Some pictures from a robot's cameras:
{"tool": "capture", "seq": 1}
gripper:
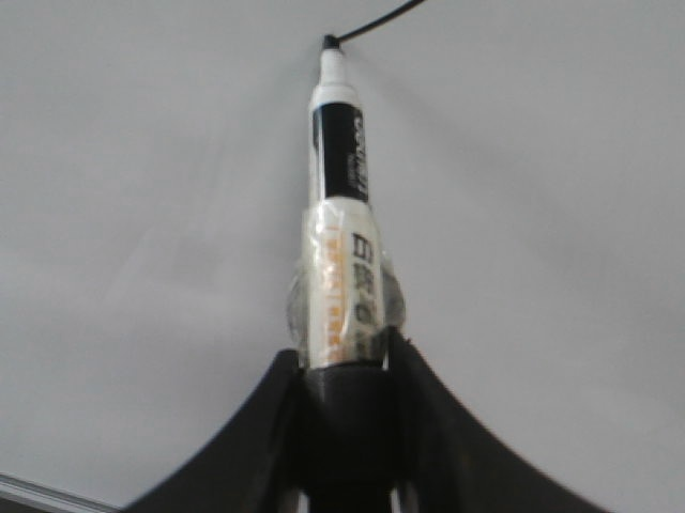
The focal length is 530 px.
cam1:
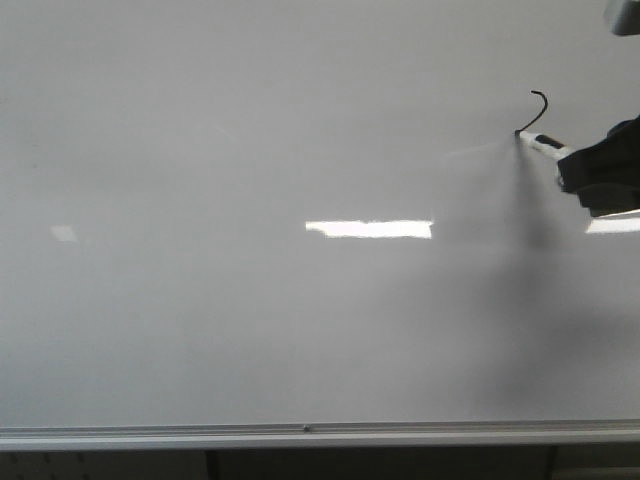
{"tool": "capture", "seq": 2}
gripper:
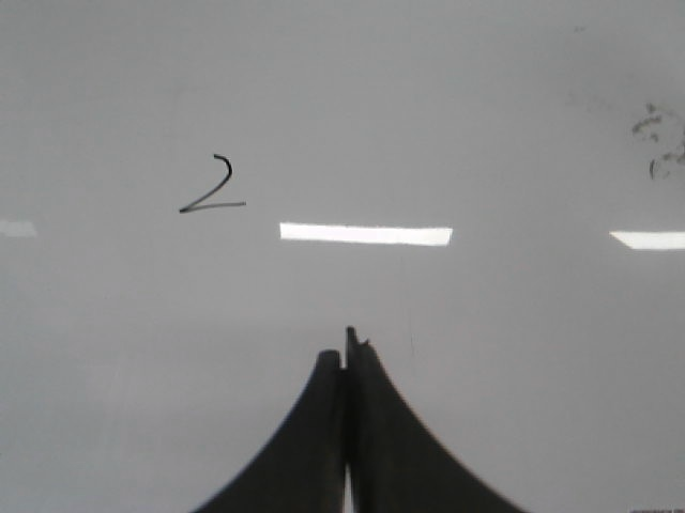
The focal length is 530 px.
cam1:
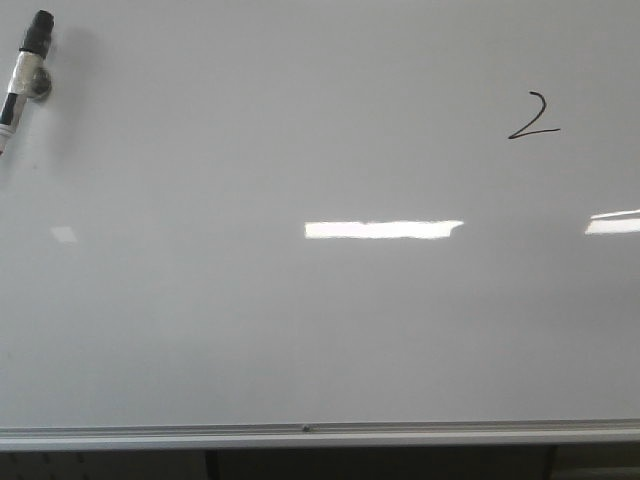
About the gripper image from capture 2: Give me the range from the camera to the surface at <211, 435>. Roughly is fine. 14 inches
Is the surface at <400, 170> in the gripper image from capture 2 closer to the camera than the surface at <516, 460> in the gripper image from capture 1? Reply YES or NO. NO
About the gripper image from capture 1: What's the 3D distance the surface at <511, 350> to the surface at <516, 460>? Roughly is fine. 6 inches
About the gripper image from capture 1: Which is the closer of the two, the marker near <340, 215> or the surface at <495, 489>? the surface at <495, 489>
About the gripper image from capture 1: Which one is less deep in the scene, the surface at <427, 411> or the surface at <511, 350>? the surface at <427, 411>
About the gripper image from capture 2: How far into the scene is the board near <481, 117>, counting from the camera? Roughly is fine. 16 inches
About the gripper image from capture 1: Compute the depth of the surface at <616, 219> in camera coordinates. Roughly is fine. 8 inches
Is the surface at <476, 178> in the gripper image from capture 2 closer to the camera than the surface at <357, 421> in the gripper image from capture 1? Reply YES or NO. NO
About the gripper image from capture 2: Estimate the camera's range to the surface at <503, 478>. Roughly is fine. 14 inches
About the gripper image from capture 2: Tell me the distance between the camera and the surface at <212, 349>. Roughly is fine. 15 inches
